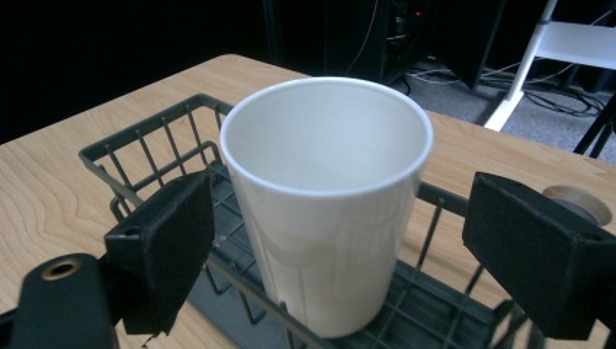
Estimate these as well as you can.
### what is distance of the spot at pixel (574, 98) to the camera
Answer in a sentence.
In this image, the depth of the spot at pixel (574, 98) is roughly 159.9 cm.

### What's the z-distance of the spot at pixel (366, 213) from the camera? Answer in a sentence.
The spot at pixel (366, 213) is at a depth of 9.0 cm.

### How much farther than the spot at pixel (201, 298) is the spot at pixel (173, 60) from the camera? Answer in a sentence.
From the camera, the spot at pixel (173, 60) is more distant than the spot at pixel (201, 298) by 96.0 cm.

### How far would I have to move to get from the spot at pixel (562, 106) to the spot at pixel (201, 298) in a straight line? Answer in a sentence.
The spot at pixel (562, 106) and the spot at pixel (201, 298) are 191.8 cm apart.

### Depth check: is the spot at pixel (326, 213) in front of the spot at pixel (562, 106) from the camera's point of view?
Yes

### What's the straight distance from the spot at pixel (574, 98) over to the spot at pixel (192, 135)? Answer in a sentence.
In the real scene, the spot at pixel (574, 98) and the spot at pixel (192, 135) are separated by 196.4 cm, point to point.

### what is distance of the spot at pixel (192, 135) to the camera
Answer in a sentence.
Relative to the camera, the spot at pixel (192, 135) sits at a depth of 38.0 cm.

